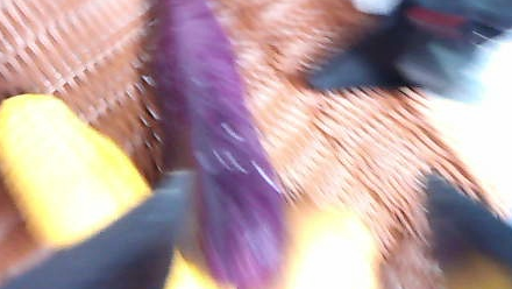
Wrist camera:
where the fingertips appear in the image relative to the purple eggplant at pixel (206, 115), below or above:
below
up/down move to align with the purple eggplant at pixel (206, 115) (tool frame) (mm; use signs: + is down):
21
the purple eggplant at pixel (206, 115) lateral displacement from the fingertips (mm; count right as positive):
-42
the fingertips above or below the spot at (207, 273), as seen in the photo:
above
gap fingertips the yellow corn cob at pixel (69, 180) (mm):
133
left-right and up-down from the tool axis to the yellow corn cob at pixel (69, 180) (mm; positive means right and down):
(-98, 44)
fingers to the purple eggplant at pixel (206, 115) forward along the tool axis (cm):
9.2
